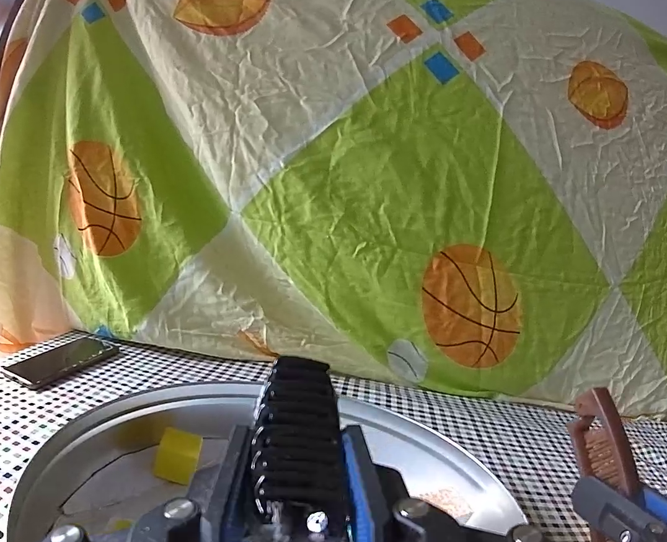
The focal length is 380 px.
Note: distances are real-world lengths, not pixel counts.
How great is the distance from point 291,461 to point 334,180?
1.291 ft

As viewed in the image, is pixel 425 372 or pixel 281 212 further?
pixel 425 372

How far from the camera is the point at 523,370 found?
484 millimetres

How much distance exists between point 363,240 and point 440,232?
9.7cm

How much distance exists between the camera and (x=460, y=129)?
44.7 centimetres

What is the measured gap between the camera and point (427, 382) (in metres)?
0.504

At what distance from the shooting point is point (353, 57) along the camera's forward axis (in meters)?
0.437

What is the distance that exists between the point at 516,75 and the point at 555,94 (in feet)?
0.215

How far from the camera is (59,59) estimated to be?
1.376ft

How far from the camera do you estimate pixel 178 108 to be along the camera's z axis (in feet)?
1.463

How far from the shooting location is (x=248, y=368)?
1.568 ft

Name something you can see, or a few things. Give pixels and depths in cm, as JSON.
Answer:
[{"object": "black clip", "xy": [299, 432], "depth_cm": 10.6}]

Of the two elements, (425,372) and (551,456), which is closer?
(551,456)

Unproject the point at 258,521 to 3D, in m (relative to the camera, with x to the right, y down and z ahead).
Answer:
(-0.019, 0.065, 0.082)

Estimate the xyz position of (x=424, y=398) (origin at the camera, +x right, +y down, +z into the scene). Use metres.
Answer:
(0.123, 0.165, 0.473)

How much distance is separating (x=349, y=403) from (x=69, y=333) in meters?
0.464

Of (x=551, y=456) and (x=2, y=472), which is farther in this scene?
(x=551, y=456)

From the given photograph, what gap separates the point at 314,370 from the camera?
0.437 ft
